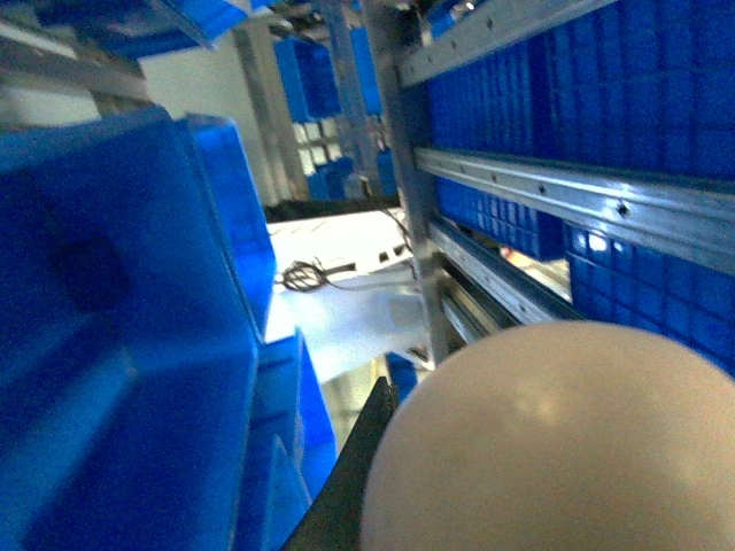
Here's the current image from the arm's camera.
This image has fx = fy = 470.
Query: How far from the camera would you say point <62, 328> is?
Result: approximately 50.8 centimetres
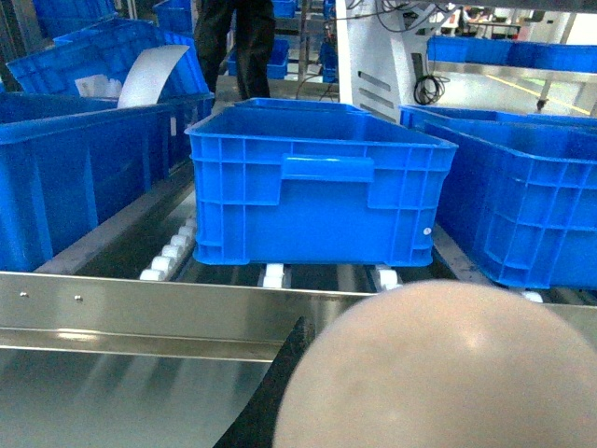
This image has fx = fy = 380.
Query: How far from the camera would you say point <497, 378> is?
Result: approximately 6.3 centimetres
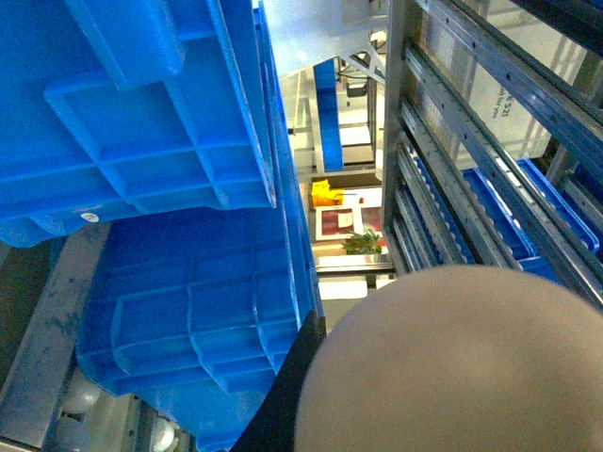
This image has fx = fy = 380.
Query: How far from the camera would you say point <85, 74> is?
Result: approximately 14.5 centimetres
